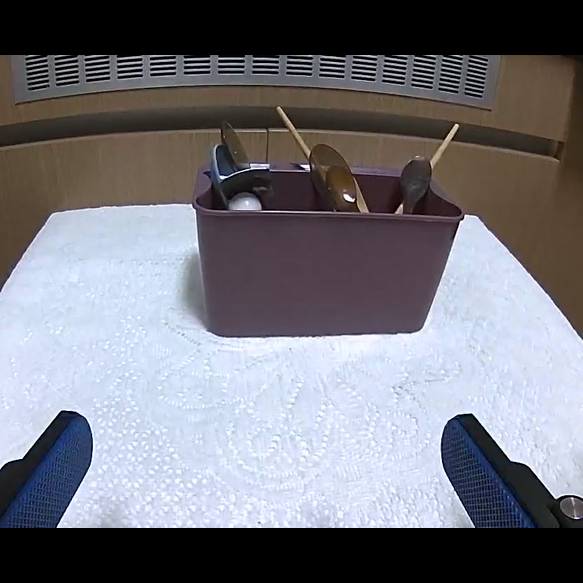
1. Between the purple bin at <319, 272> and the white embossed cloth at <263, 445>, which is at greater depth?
The purple bin is the more distant one.
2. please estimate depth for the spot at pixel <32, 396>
Maybe 25.0 cm.
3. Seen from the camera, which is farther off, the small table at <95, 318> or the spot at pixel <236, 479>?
Probably the small table at <95, 318>.
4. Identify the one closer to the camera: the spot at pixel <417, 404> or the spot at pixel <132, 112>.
I'd say the spot at pixel <417, 404>.
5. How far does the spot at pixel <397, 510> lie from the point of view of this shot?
The depth is 21.3 cm.
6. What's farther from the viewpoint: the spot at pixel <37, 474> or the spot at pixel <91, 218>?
Looks like the spot at pixel <91, 218>.
